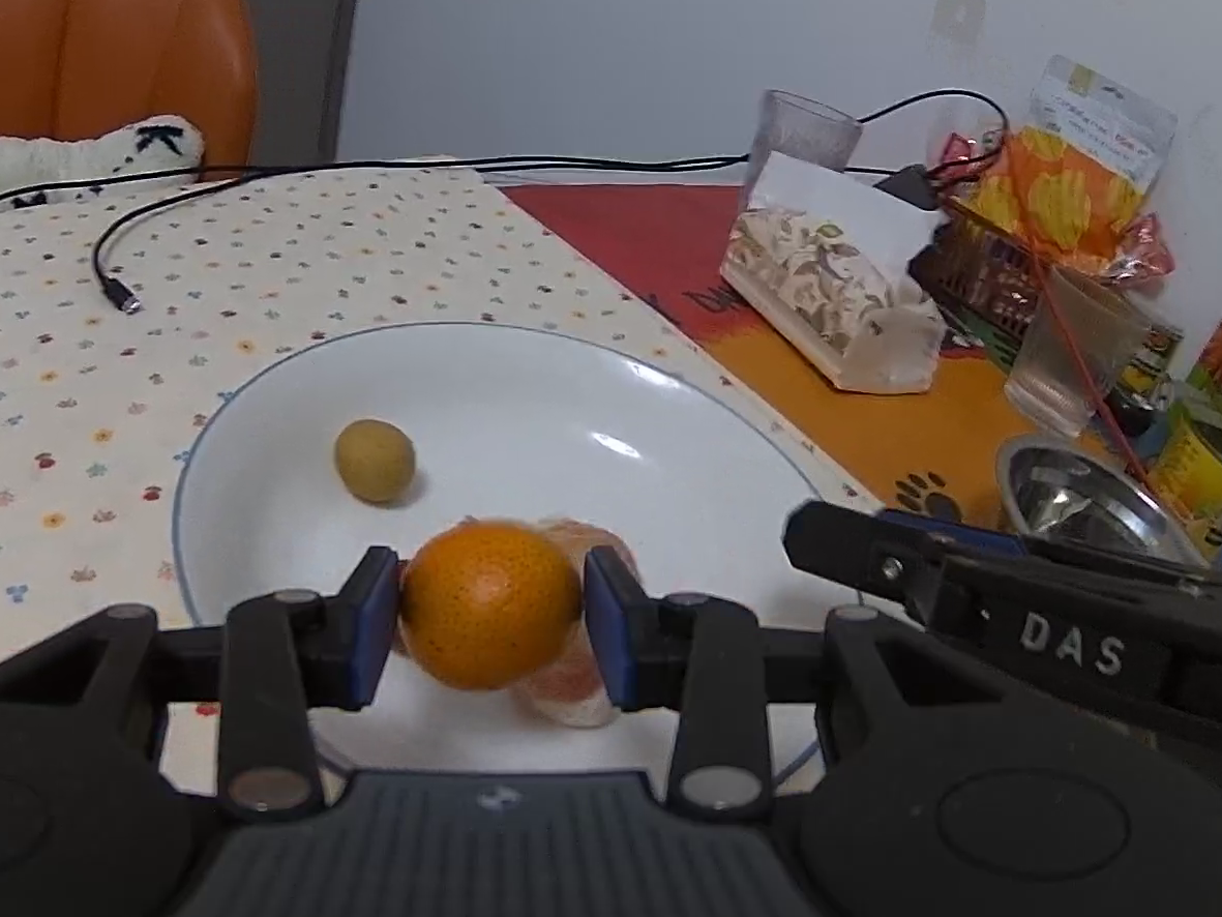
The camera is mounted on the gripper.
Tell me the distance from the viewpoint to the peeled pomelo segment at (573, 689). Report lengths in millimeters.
189mm from the camera.
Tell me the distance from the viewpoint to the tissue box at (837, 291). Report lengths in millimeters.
400mm from the camera.
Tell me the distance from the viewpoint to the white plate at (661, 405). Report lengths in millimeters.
291mm from the camera.
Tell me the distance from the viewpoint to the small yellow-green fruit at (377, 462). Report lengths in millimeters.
243mm from the camera.
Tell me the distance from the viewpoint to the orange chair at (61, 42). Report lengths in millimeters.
675mm from the camera.
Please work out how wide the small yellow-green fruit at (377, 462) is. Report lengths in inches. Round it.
Just about 1in.
